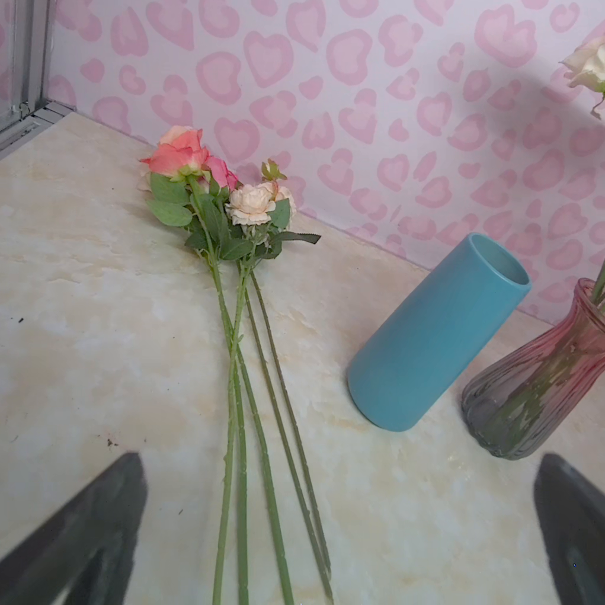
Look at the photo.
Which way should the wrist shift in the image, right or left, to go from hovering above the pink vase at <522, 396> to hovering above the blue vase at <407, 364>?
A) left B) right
A
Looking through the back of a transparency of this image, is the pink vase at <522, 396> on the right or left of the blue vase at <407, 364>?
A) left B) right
A
